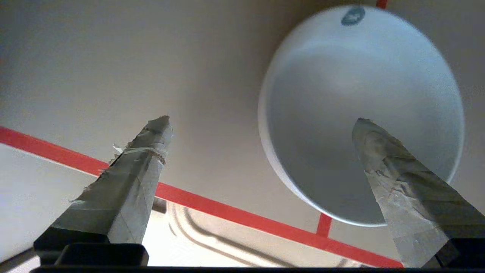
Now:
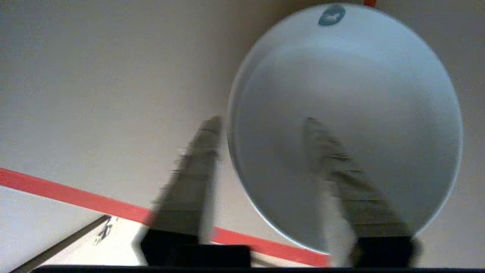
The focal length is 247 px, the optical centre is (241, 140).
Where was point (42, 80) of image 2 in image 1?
[81, 58]
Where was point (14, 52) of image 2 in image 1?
[58, 32]
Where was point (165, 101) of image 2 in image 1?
[193, 86]
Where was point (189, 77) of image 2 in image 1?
[216, 66]
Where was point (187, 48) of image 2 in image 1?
[215, 40]
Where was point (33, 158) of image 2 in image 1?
[67, 130]
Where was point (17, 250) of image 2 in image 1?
[27, 229]
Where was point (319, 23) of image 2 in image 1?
[342, 23]
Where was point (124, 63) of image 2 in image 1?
[157, 49]
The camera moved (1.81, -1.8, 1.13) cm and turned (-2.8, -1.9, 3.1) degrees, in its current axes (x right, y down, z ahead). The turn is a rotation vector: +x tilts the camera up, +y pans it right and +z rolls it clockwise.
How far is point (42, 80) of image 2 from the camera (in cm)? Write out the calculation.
Match in image 1: (81, 58)
Lens distortion: small
Without the rotation = (81, 58) rotated by (2.8, 1.9, -3.1) degrees = (85, 55)
Parallax in x = 85 - 42 = 43 px
Pixels from centre = 85 - 241 = -156 px
Depth = (focal length · move right - pixels from centre · move ahead) / parallax = (247 · 1.81 - (-156) · 1.13) / 43 = (447.07 - (-176.28)) / 43 = 623.35 / 43 = 14.5 cm
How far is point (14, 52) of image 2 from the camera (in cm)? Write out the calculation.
Match in image 1: (58, 32)
Lens distortion: small
Without the rotation = (58, 32) rotated by (2.8, 1.9, -3.1) degrees = (61, 30)
Parallax in x = 61 - 14 = 47 px
Pixels from centre = 61 - 241 = -180 px
Depth = (focal length · move right - pixels from centre · move ahead) / parallax = (247 · 1.81 - (-180) · 1.13) / 47 = (447.07 - (-203.4)) / 47 = 650.47 / 47 = 13.8 cm
